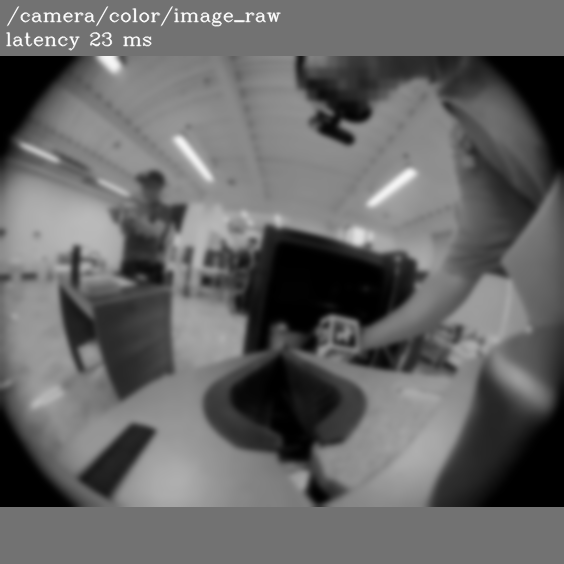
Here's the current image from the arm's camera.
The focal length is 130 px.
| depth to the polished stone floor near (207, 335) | 163 cm |
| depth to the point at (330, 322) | 25 cm |
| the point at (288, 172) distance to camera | 213 cm |
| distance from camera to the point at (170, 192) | 286 cm |
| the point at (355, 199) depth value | 229 cm |
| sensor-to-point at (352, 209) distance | 295 cm |
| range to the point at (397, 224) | 288 cm |
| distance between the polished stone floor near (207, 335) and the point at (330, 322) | 188 cm |
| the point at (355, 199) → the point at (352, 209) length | 74 cm |
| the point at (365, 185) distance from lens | 187 cm |
